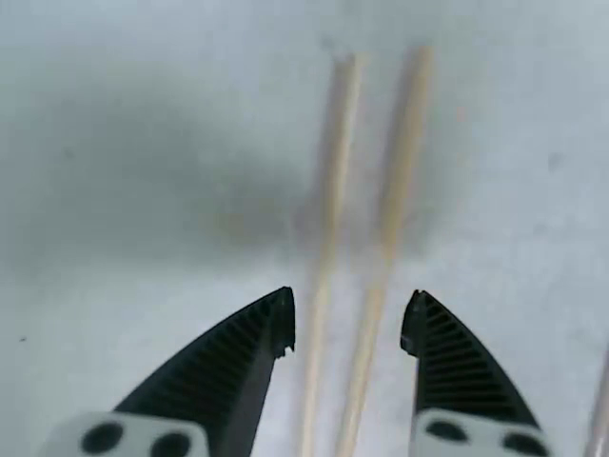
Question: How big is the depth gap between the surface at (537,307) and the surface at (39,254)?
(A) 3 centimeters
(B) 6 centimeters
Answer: (A)

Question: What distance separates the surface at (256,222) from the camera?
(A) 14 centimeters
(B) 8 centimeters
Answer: (A)

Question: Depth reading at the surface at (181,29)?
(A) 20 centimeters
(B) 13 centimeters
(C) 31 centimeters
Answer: (B)

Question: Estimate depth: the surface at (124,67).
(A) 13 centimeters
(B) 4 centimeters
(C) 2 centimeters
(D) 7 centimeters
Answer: (A)

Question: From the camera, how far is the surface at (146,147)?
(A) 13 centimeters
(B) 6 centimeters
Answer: (A)

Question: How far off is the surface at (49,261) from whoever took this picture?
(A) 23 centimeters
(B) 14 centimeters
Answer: (B)

